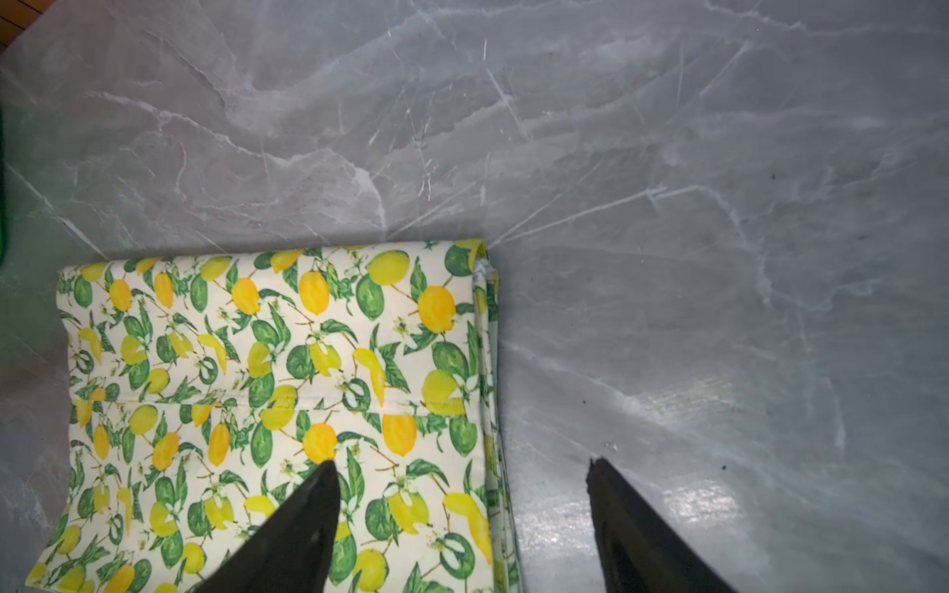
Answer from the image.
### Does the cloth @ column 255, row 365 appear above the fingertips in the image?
Yes.

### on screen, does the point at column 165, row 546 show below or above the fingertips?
In the image, the point at column 165, row 546 is below the fingertips.

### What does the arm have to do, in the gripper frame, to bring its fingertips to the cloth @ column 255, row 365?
Measured from the fingertips in the gripper's frame, the cloth @ column 255, row 365 lies 0.145m left, 0.058m down and 0.119m forward.

